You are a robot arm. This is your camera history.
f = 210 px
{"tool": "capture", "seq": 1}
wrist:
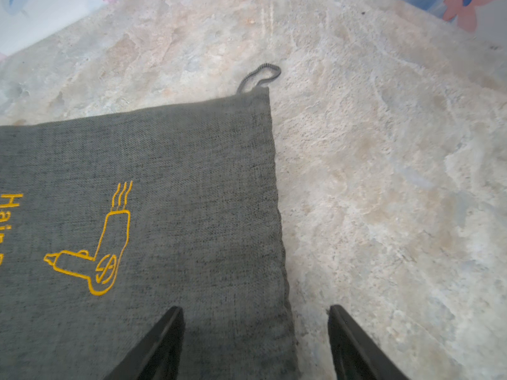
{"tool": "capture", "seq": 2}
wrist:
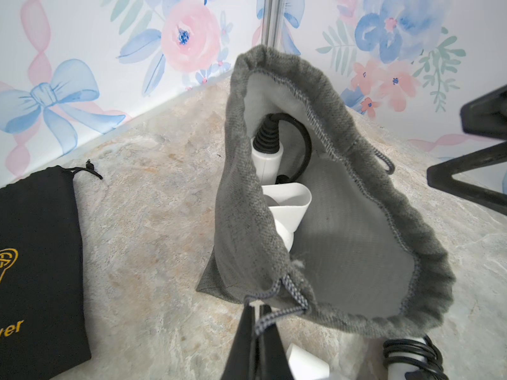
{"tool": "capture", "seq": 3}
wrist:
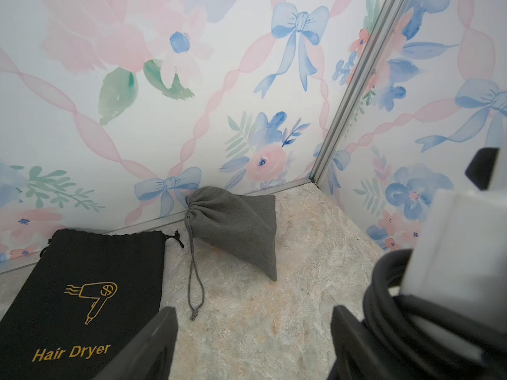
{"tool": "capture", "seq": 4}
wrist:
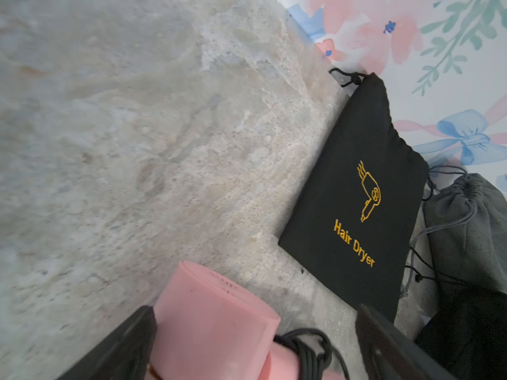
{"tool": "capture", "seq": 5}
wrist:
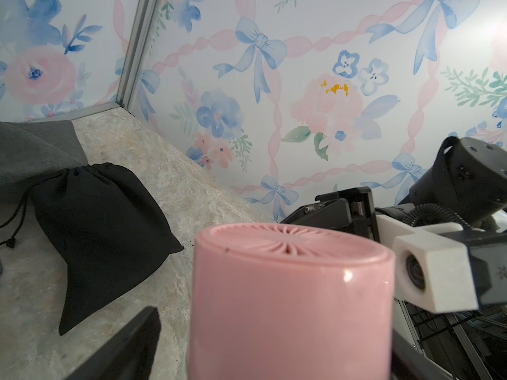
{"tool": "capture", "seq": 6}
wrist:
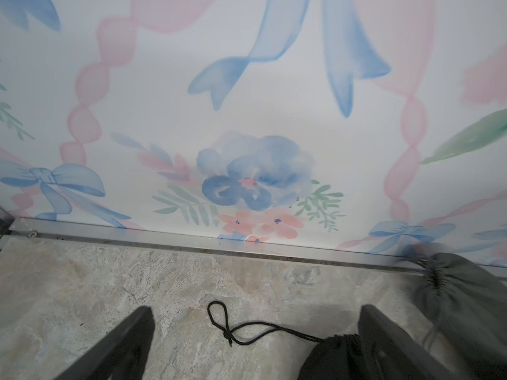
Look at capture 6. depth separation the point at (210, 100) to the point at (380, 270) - 19.6 centimetres
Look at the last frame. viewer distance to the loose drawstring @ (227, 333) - 29.5 centimetres
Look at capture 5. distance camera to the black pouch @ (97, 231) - 29.2 centimetres
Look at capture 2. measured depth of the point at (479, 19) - 33.2 centimetres
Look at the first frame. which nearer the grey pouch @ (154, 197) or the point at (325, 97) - the grey pouch @ (154, 197)
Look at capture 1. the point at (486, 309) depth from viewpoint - 11.6 centimetres
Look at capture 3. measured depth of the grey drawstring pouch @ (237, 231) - 41.0 centimetres
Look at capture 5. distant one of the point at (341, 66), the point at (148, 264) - the point at (341, 66)
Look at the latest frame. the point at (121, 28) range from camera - 17.4 centimetres
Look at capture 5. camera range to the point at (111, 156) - 51.4 centimetres
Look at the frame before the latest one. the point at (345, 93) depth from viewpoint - 56.4 centimetres
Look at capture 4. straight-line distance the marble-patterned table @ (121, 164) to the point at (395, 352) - 16.3 centimetres
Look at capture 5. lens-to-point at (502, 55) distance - 46.4 centimetres
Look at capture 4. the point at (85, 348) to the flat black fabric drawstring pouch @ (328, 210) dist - 21.7 centimetres
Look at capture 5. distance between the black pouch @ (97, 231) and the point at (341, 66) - 60.5 centimetres
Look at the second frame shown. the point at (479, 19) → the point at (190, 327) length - 59.0 centimetres
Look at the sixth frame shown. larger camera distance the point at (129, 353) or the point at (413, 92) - the point at (413, 92)
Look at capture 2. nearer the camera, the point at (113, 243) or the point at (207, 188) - the point at (113, 243)
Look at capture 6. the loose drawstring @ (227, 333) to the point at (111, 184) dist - 25.2 centimetres
